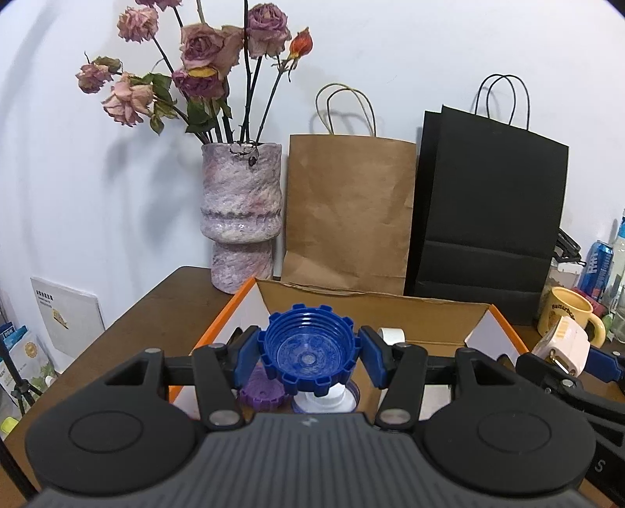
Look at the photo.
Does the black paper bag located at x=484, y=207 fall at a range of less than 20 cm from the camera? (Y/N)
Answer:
N
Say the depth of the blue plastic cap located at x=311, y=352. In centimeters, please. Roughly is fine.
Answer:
~15 cm
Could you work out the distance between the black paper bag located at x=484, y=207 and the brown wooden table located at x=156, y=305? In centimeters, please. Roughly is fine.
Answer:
~53 cm
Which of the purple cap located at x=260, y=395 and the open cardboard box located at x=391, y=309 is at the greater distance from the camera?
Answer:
The open cardboard box
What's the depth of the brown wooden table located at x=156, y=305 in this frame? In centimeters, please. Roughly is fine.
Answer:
~42 cm
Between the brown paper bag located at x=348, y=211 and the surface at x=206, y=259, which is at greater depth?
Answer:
The surface at x=206, y=259
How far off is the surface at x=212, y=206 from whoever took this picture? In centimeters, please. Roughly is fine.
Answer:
~41 cm
